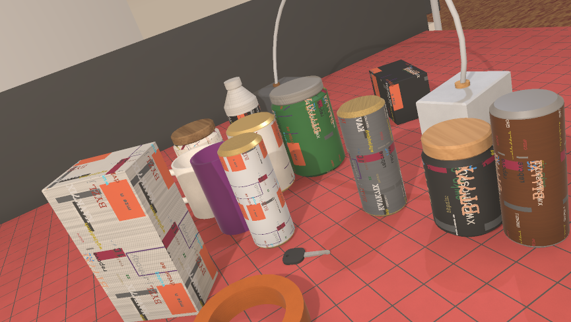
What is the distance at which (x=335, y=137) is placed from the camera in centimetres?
61.9

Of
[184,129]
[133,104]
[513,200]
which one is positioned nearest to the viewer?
[513,200]

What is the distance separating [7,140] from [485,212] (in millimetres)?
886

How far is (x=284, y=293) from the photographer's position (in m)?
0.391

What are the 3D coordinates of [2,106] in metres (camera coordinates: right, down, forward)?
(-0.565, -0.108, 0.834)

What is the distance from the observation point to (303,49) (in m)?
1.086

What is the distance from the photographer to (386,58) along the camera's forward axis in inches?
43.48

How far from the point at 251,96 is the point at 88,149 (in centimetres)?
41.7

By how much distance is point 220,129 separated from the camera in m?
1.002

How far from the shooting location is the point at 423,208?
48.1cm

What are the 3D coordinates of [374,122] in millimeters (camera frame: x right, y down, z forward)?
(93, -40, 439)

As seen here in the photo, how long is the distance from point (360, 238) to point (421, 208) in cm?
8.0

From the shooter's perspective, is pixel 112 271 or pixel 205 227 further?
pixel 205 227

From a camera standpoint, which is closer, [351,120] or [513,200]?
[513,200]

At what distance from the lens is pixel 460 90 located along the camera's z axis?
0.504 metres

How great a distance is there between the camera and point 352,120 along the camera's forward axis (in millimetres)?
441

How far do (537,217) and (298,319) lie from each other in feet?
0.727

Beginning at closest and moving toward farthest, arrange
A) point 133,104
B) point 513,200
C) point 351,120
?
point 513,200
point 351,120
point 133,104

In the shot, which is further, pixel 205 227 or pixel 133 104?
pixel 133 104

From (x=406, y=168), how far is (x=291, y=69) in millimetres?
590

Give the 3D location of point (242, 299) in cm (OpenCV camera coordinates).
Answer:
(-4.3, 13.8, 41.8)

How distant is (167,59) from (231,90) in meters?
0.280

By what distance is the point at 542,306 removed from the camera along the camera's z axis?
32.5 centimetres
